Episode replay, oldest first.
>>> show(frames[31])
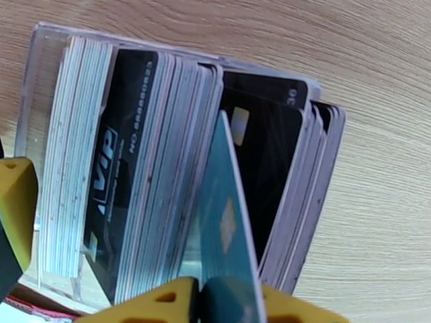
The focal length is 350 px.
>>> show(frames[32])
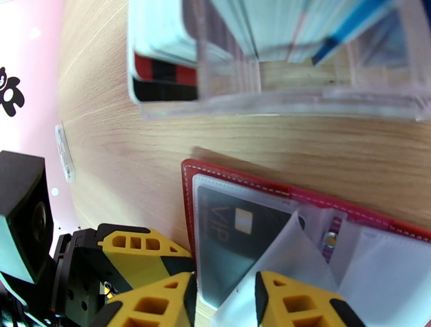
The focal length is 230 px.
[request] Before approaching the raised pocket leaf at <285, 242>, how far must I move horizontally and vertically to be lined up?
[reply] right: 0.9 inches and up: 0.8 inches
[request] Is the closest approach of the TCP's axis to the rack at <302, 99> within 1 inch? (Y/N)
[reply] N
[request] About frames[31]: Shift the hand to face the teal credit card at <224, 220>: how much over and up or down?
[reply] right: 0.1 inches and up: 1.1 inches
